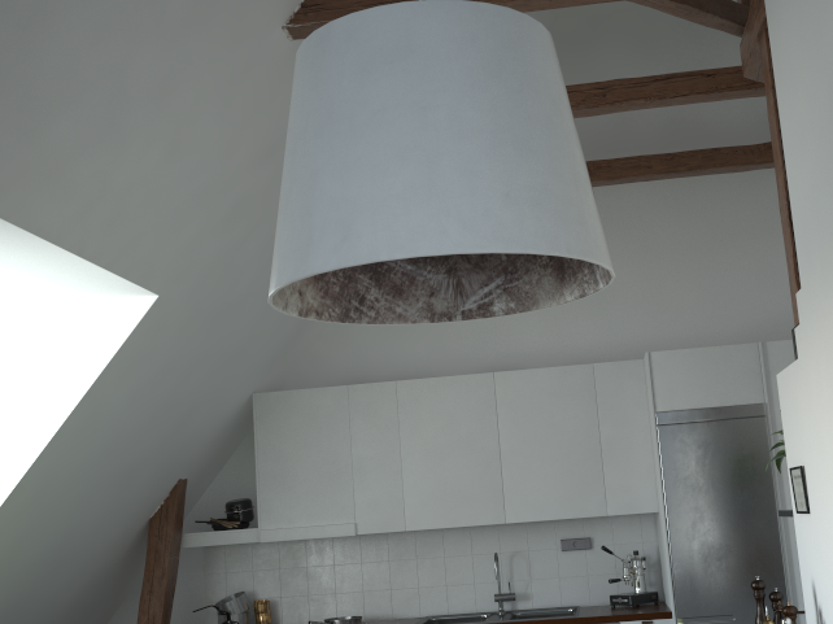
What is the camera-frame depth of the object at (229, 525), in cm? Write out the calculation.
Edge pixels: (209, 523), (249, 528)
True size across the line of sight: about 25.3 cm
Apparent size = sqrt((249 - 209)^2 + (528 - 523)^2) = 40 px
Focal length: about 1150 px
Distance from the camera = focal length * true size / apparent size = 1150 * 25.3 / 40 = 727.4 cm
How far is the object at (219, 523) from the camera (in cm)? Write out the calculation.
Edge pixels: (194, 521), (249, 525)
True size across the line of sight: about 34.7 cm
Apparent size = sqrt((249 - 194)^2 + (525 - 521)^2) = 55 px
Distance from the camera = focal length * true size / apparent size = 1150 * 34.7 / 55 = 725.5 cm
